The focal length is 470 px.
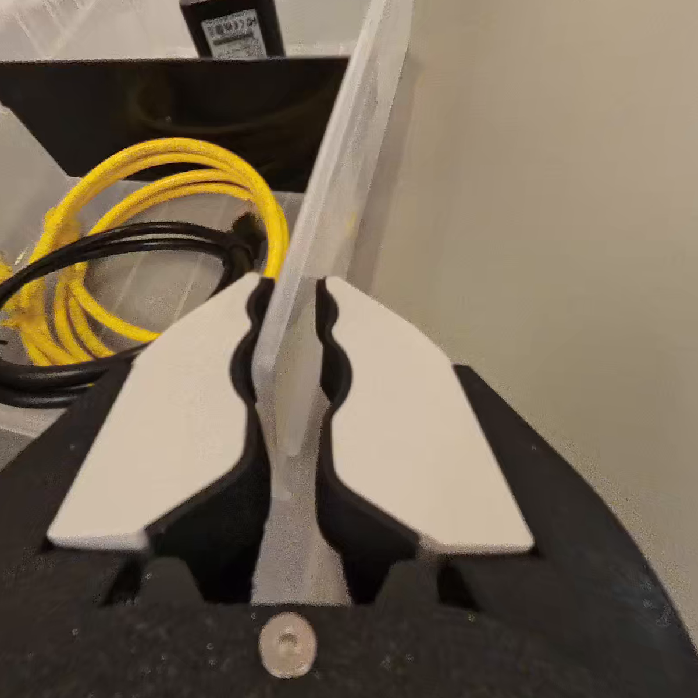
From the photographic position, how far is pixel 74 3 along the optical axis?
0.809 ft

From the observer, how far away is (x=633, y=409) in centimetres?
18.8

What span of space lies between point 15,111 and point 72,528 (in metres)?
0.26

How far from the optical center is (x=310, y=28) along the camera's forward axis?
0.29 m

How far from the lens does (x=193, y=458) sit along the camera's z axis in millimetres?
73

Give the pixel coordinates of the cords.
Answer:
(158, 155)

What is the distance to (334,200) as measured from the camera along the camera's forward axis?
0.472 ft

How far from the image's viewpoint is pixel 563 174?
0.773ft

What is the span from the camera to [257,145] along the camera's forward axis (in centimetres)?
21.4

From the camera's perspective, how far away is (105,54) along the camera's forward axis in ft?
0.89

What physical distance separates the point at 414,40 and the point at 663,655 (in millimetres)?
325

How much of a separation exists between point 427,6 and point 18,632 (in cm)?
37.2

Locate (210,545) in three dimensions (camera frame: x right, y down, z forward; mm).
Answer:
(-21, 29, 69)

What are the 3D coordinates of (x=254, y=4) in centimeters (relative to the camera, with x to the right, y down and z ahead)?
(-4.9, -17.2, 21.8)
